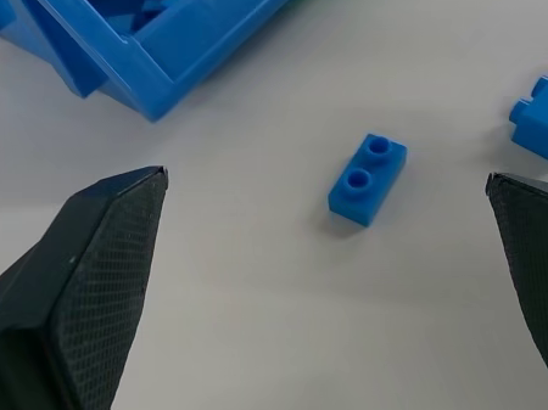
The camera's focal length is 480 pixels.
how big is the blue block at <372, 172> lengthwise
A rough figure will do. approximately 3 centimeters
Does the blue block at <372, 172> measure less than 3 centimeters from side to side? yes
